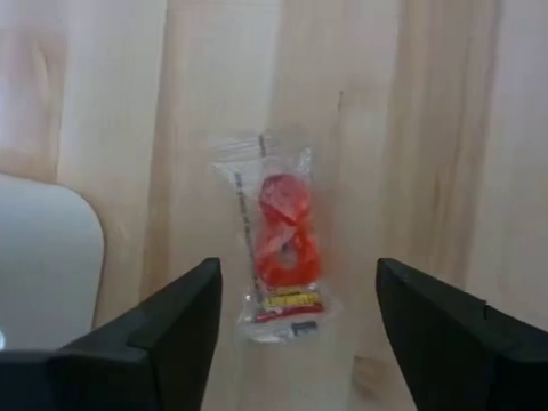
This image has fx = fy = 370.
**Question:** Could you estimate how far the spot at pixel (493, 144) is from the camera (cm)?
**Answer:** around 13.5 centimetres

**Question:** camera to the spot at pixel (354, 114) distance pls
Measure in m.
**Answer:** around 0.141 metres

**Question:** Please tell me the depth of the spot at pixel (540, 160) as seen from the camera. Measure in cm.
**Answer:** around 13.3 centimetres

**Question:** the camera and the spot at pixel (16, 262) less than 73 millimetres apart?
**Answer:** no

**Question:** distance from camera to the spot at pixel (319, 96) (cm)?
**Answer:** around 14.3 centimetres

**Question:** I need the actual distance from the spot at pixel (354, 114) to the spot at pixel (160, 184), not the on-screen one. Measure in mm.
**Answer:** around 83 millimetres

